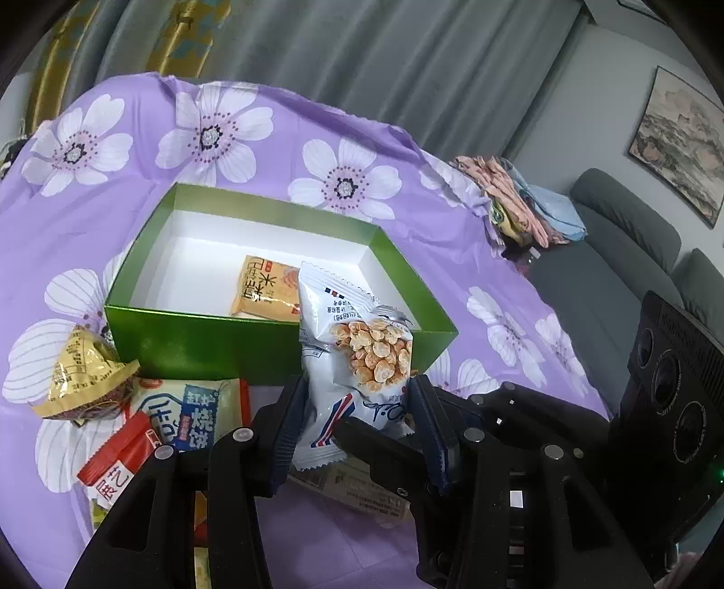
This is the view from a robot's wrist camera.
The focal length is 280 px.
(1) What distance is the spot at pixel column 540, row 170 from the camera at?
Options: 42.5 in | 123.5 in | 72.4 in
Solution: 42.5 in
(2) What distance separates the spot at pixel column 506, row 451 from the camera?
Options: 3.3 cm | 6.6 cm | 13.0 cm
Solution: 6.6 cm
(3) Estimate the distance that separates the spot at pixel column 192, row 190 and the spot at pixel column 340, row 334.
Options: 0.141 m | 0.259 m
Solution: 0.259 m
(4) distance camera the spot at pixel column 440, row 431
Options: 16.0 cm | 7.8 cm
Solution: 7.8 cm
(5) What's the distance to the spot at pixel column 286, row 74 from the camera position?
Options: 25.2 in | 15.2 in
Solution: 25.2 in
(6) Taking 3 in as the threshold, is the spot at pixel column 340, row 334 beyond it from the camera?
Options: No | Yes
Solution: Yes
